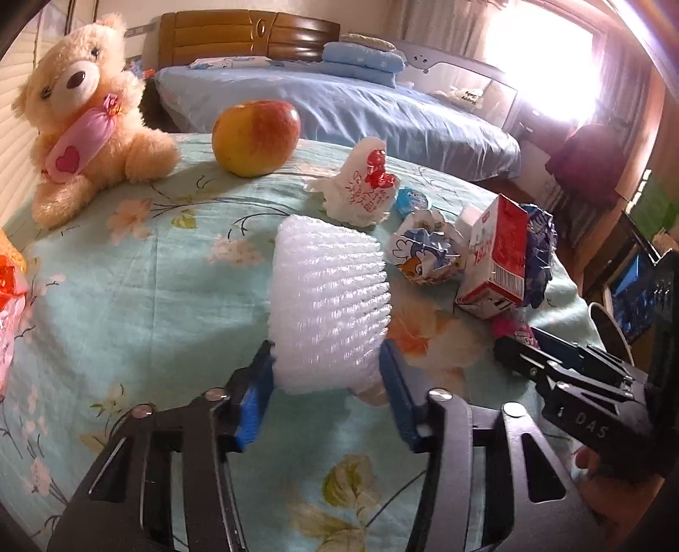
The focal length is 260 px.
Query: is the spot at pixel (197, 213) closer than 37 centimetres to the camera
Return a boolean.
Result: True
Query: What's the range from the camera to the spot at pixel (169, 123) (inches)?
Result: Approximately 43.6 inches
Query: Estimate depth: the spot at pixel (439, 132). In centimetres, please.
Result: Approximately 57.9 centimetres
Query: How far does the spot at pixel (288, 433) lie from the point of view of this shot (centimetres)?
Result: Approximately 10.6 centimetres
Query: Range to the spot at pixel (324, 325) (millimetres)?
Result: Approximately 101 millimetres
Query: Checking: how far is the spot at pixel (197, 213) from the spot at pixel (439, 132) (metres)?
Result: Approximately 0.656 metres
